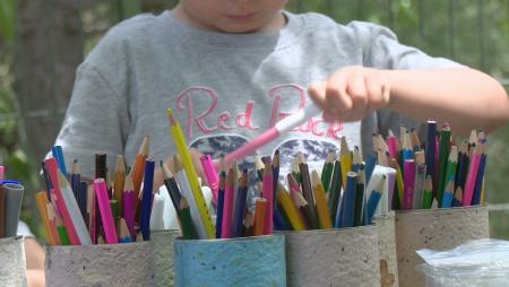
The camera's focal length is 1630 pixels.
<question>Verify: width of the blue pencil @ (147,199) > 0.02 meters? (yes/no)</question>
<answer>No.</answer>
<question>Is the green pencil @ (442,161)'s width under 0.02 meters? (yes/no)</question>
<answer>Yes.</answer>
<question>Along the viewing direction, how far away is the yellow pencil @ (190,173) in m?</question>
<answer>1.45 meters.</answer>
